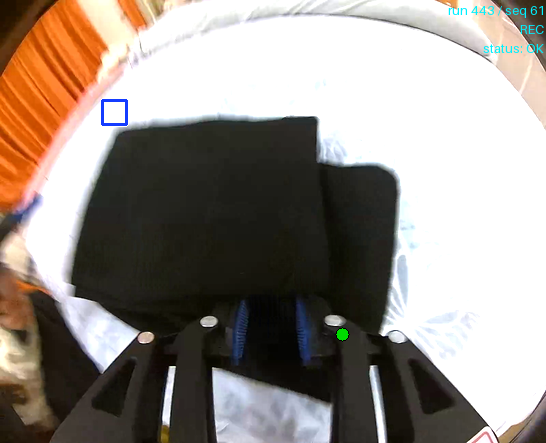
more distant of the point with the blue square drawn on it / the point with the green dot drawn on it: The point with the blue square drawn on it
